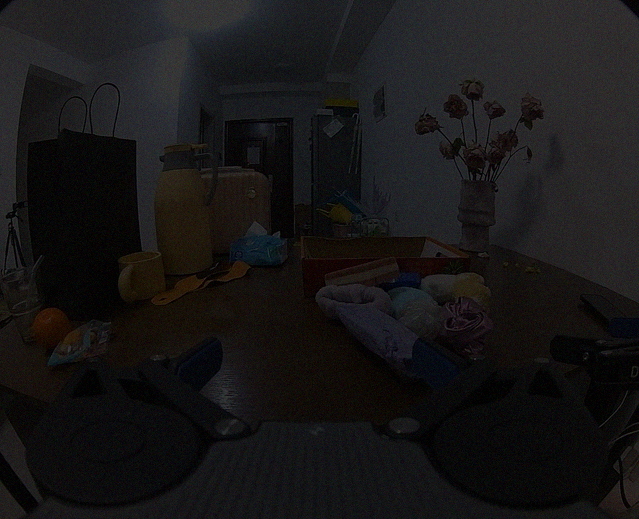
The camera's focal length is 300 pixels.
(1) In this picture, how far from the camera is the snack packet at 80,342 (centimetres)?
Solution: 27.1 cm.
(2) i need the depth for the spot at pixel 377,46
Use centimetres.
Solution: 227.0 cm.
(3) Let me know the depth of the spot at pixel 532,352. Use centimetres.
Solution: 31.3 cm.
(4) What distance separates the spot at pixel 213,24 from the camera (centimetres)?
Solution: 214.4 cm.
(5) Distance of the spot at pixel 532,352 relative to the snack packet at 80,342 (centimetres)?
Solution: 58.0 cm.
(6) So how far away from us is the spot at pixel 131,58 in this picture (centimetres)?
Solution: 222.2 cm.
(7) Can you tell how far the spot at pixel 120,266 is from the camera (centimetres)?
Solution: 48.1 cm.
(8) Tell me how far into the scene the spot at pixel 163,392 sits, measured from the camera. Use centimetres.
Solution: 6.9 cm.
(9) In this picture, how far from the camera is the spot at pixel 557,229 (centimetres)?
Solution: 72.2 cm.
